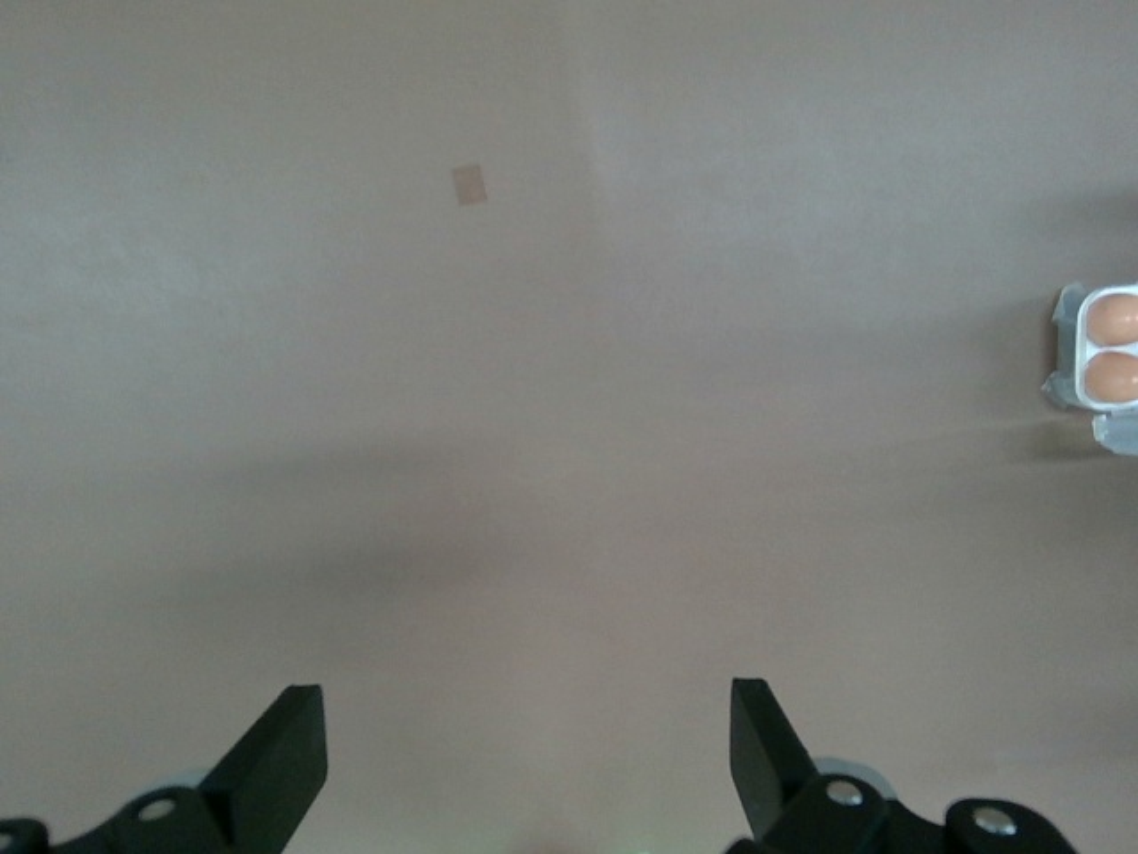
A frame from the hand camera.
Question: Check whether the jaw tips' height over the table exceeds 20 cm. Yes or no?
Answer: Yes.

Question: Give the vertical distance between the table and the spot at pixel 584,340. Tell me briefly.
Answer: It's 0 cm up.

